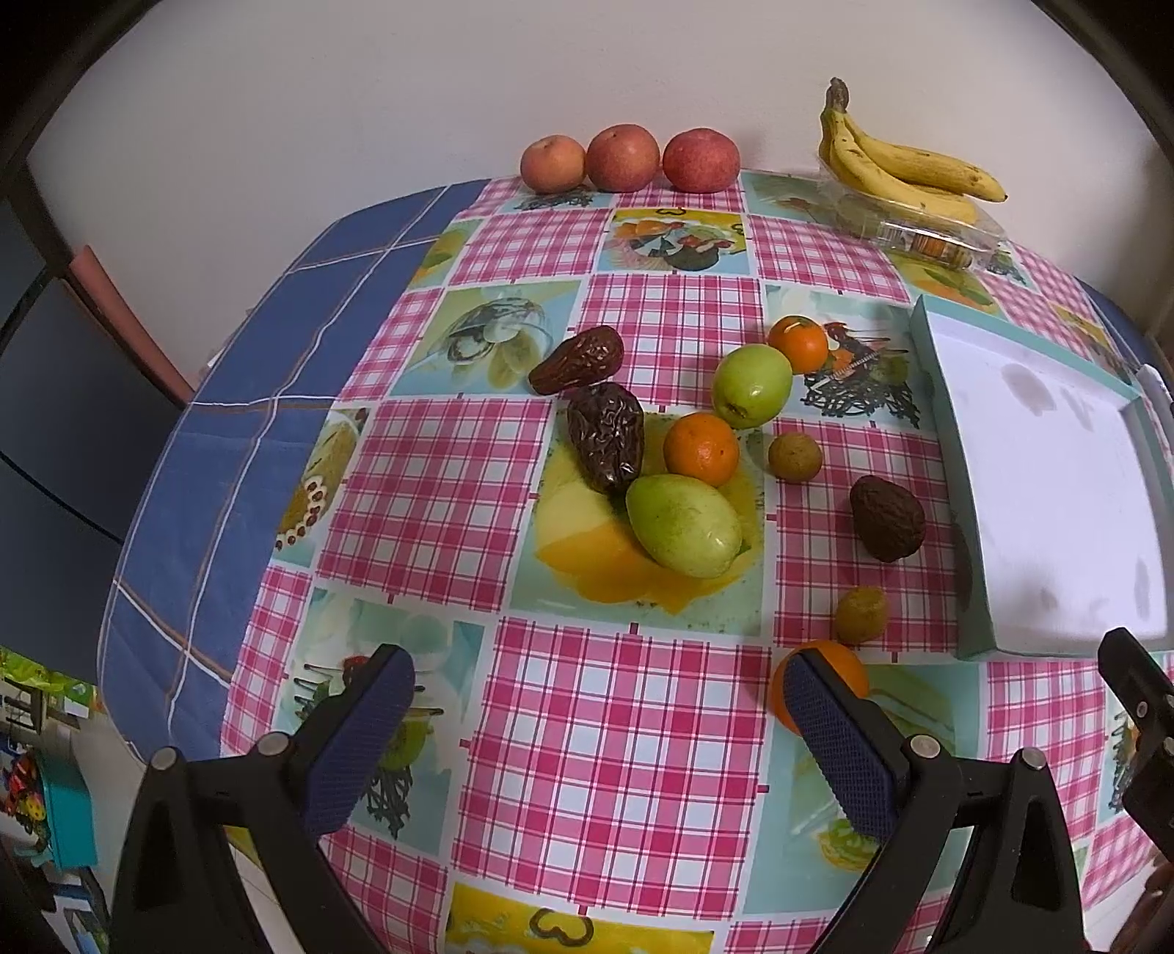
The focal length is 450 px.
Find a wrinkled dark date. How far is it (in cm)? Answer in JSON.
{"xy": [605, 415], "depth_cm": 20.4}
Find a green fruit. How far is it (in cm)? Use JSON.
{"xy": [682, 521], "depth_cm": 17.2}
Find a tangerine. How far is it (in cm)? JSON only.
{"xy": [698, 442], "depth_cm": 19.1}
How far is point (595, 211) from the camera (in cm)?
34.7
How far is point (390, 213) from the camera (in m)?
0.445
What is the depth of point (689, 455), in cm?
19.2
